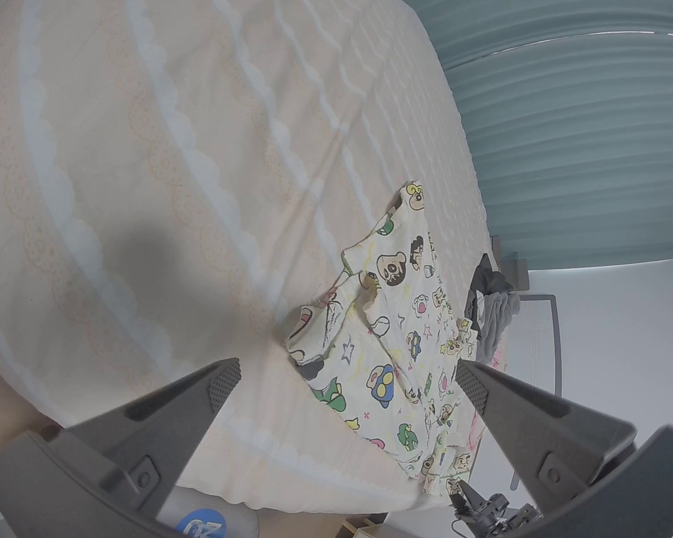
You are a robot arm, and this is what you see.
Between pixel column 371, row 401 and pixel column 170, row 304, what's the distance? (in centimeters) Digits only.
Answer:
21
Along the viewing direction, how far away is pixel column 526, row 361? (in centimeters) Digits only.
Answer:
111
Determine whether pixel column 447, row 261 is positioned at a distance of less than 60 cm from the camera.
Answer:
Yep
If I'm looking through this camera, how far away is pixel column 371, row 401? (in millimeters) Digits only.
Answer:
222
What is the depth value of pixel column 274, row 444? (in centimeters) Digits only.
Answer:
15
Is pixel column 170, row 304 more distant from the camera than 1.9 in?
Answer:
Yep
